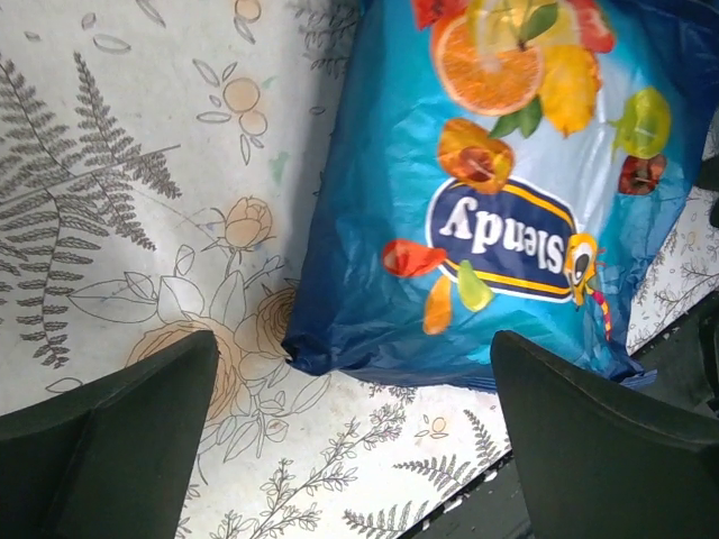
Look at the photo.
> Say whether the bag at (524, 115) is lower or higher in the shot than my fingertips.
The bag at (524, 115) is higher in the shot.
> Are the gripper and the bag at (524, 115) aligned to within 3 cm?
Nope
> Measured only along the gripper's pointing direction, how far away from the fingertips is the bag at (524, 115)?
7 cm more.
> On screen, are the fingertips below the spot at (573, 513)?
Nope.
